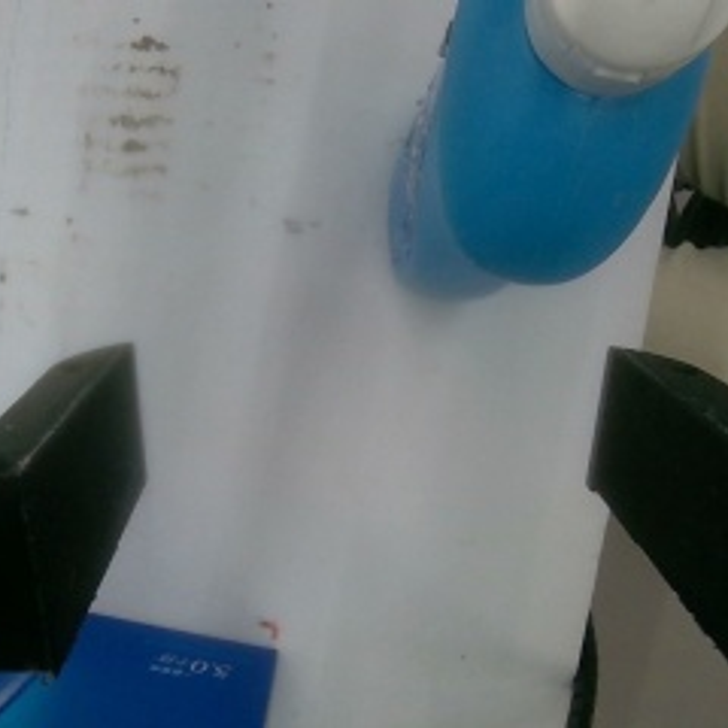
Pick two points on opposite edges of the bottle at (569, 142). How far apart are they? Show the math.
Physical size ≈ 5.1 cm
Endpoints: (433, 89), (662, 178)
Apparent size = √((662 - 433)² + (178 - 89)²) = 246 px
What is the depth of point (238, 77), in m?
0.293
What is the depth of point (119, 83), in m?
0.296
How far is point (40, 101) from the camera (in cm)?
29.8
